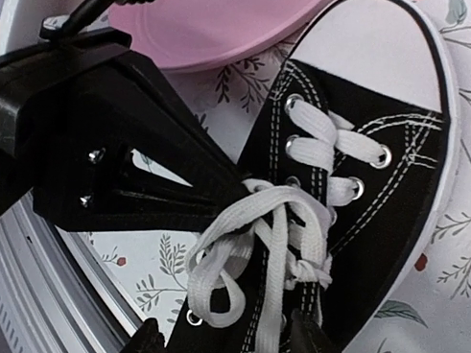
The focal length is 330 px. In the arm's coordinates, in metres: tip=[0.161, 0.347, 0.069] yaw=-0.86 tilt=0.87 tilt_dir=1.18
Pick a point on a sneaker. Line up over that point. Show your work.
Sneaker: at (352, 146)
Spot straight below the gripper: (255, 320)
Offset right in the picture ≈ 0.041 m
Offset up in the picture ≈ 0.061 m
Picture right, in the arm's axes = (cos(yaw), sin(yaw)) = (cos(-0.86), sin(-0.86)) = (0.652, -0.758)
Picture up, in the arm's axes = (-sin(yaw), cos(yaw)) = (0.758, 0.652)
Move = offset right × picture right + offset up × picture up = 0.041 × (0.652, -0.758) + 0.061 × (0.758, 0.652) = (0.073, 0.009) m
Target = tip + move = (0.161, 0.347) + (0.073, 0.009) = (0.234, 0.356) m
Distance to move = √(0.073² + 0.009²) = 0.074 m
Lined up before moving (within 0.02 m)? 0.074 ≥ 0.02, so no
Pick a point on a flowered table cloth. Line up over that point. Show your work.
Flowered table cloth: at (450, 333)
Spot straight below the gripper: (255, 320)
Offset right in the picture ≈ 0.077 m
Offset up in the picture ≈ -0.018 m
Picture right, in the arm's axes = (cos(yaw), sin(yaw)) = (cos(-0.86), sin(-0.86)) = (0.652, -0.758)
Picture up, in the arm's axes = (-sin(yaw), cos(yaw)) = (0.758, 0.652)
Move = offset right × picture right + offset up × picture up = 0.077 × (0.652, -0.758) + (-0.018) × (0.758, 0.652) = (0.037, -0.070) m
Target = tip + move = (0.161, 0.347) + (0.037, -0.070) = (0.198, 0.277) m
Distance to move = √(0.037² + (-0.070)²) = 0.079 m
Lined up before moving (within 0.02 m)? 0.079 ≥ 0.02, so no
